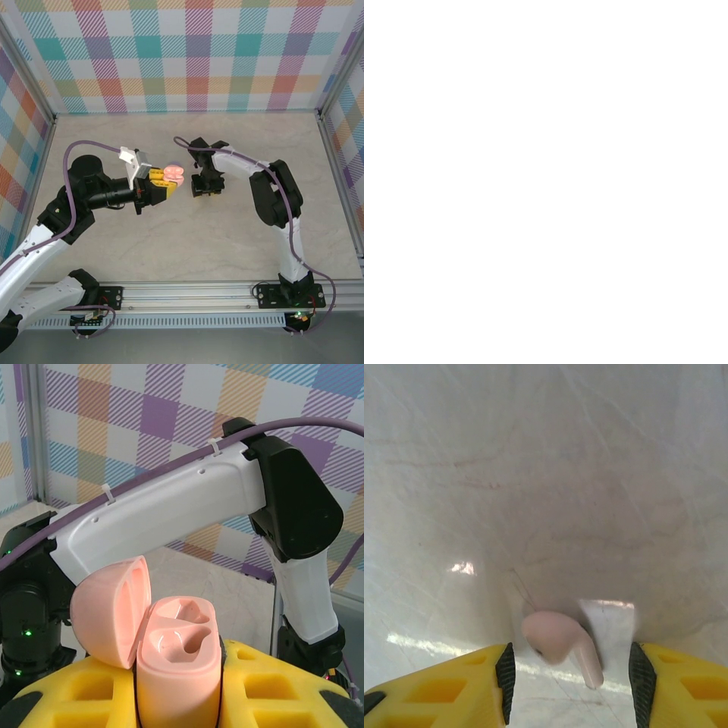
Prompt: What distance is the pale pink earbud located at (559, 643) from the camera at? Roughly is fine.
Response: 88 millimeters

Prompt: What horizontal-and-vertical displacement aligns the gripper with the pale pink earbud located at (559, 643)? Roughly is fine.
Response: left by 4 millimeters; up by 8 millimeters

